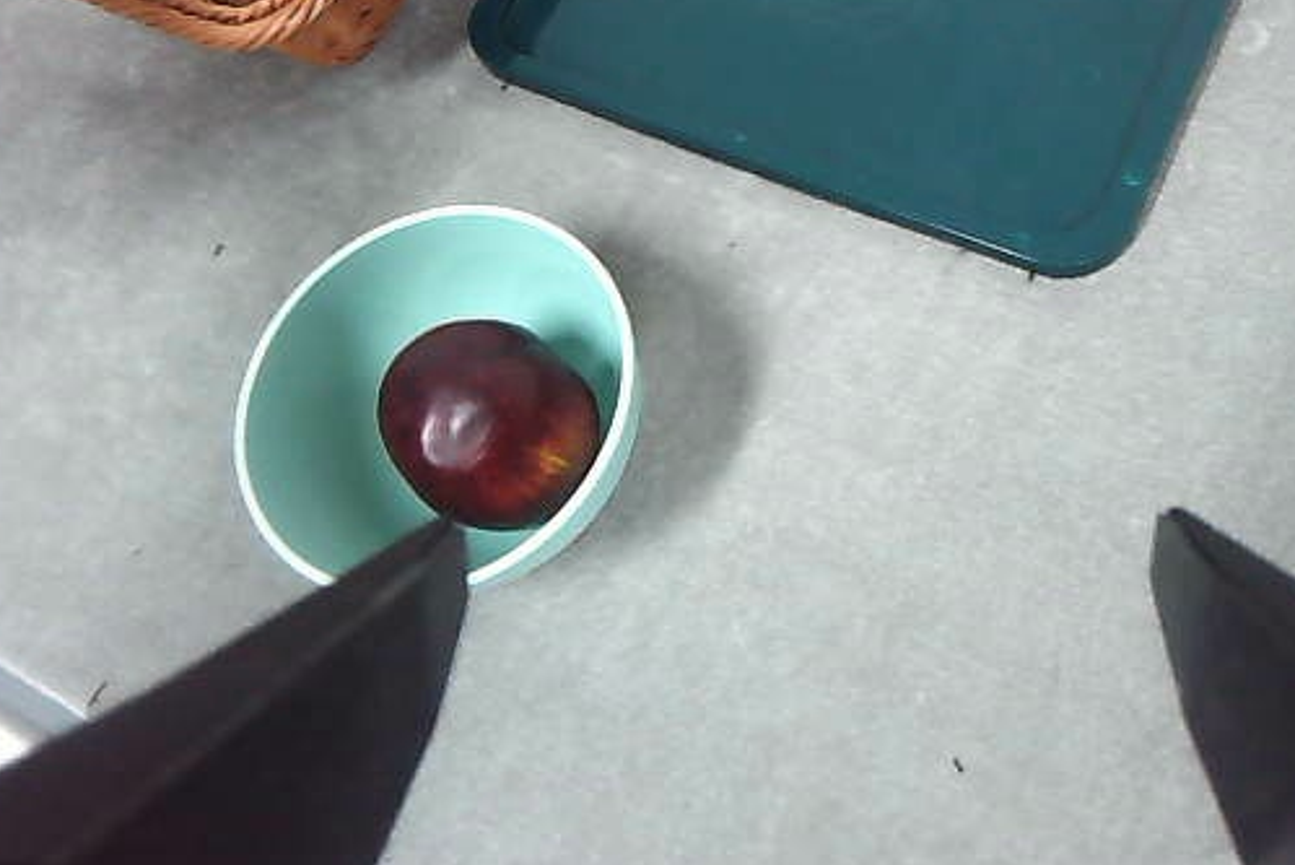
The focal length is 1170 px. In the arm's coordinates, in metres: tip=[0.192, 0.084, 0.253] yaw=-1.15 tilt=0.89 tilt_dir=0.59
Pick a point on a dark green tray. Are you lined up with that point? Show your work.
Dark green tray: pixel (868, 1)
Where the gripper would land if lowered vertically: (984, 780)
Error right in the image ≈ -0.024 m
Error up in the image ≈ 0.267 m
Image right, in the arm's axes = (cos(yaw), sin(yaw)) = (cos(-1.15), sin(-1.15)) = (0.408, -0.913)
Image up, in the arm's axes = (-sin(yaw), cos(yaw)) = (0.913, 0.408)
Move = error right * image right + error up * image up = -0.024 * (0.408, -0.913) + 0.267 * (0.913, 0.408) = (0.234, 0.131) m
Goal = tip + move = (0.192, 0.084) + (0.234, 0.131) = (0.426, 0.215) m
Distance to move = sqrt(0.234^2 + 0.131^2) = 0.268 m
Lined up (within 0.02 m)? 0.268 >= 0.02, so no
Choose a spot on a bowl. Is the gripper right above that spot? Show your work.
Bowl: pixel (310, 406)
Where the gripper would land if lowered vertically: (984, 780)
Error right in the image ≈ -0.196 m
Error up in the image ≈ 0.104 m
Image right, in the arm's axes = (cos(yaw), sin(yaw)) = (cos(-1.15), sin(-1.15)) = (0.408, -0.913)
Image up, in the arm's axes = (-sin(yaw), cos(yaw)) = (0.913, 0.408)
Move = error right * image right + error up * image up = -0.196 * (0.408, -0.913) + 0.104 * (0.913, 0.408) = (0.015, 0.221) m
Goal = tip + move = (0.192, 0.084) + (0.015, 0.221) = (0.207, 0.305) m
Distance to move = sqrt(0.015^2 + 0.221^2) = 0.222 m
Lined up (within 0.02 m)? 0.222 >= 0.02, so no
